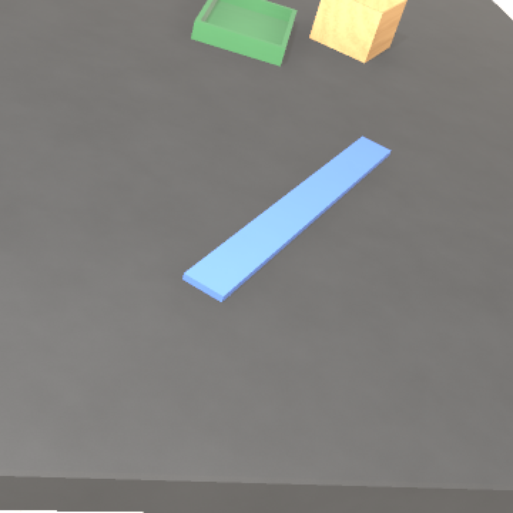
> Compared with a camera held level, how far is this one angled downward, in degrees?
35°
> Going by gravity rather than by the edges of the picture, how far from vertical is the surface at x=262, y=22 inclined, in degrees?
89°
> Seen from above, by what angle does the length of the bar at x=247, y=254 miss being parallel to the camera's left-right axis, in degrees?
60°
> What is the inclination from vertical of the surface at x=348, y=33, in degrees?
0°
